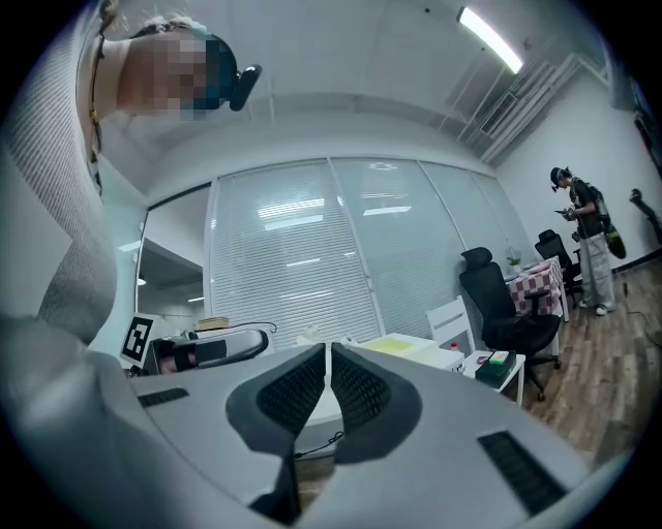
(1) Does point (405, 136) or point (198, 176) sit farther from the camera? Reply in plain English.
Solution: Seen from the camera, of point (405, 136) and point (198, 176) the further one is point (405, 136).
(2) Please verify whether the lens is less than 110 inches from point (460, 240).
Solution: yes
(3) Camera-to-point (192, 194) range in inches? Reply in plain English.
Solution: The picture puts point (192, 194) at a depth of 44.4 inches.
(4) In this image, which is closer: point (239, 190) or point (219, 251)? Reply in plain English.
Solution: In the comparison between point (239, 190) and point (219, 251), the closer to the camera is point (219, 251).
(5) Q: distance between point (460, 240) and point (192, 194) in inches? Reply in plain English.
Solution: The actual distance between point (460, 240) and point (192, 194) is close to 102.7 inches.
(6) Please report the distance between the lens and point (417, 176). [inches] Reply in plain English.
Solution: Point (417, 176) sits 56.0 inches from the camera.
